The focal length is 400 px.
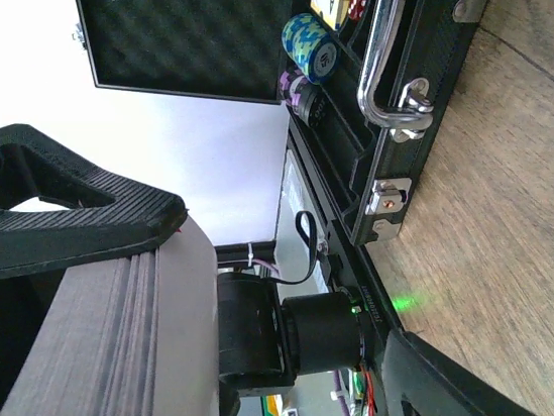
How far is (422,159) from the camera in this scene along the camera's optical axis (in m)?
0.231

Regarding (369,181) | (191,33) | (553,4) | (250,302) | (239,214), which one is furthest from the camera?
(239,214)

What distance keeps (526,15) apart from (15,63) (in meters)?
0.479

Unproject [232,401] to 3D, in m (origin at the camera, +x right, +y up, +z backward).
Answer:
(-0.031, -0.133, -0.268)

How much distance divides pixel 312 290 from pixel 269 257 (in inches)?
9.64

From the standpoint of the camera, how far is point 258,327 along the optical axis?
0.918ft

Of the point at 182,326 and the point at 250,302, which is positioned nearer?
the point at 182,326

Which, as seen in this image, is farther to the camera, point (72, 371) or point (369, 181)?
point (369, 181)

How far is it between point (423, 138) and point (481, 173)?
40 mm

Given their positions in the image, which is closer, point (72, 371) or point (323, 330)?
point (72, 371)

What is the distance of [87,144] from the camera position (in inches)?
19.72

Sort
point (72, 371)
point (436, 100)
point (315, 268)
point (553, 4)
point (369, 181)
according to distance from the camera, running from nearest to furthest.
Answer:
point (72, 371) < point (553, 4) < point (436, 100) < point (369, 181) < point (315, 268)

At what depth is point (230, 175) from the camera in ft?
1.908

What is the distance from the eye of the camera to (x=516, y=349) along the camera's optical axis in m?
0.179

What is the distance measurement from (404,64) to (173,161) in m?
0.410

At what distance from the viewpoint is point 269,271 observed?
69.5 centimetres

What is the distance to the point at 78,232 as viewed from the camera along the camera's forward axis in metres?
0.077

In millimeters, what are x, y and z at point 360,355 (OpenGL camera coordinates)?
(65, -115, -307)

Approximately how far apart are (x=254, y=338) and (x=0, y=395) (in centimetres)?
17.4

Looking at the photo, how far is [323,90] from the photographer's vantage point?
331 mm

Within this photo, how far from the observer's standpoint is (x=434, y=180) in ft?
0.755

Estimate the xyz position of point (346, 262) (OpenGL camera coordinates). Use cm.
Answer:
(6.1, -4.7, -34.8)

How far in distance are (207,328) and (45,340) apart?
29 millimetres
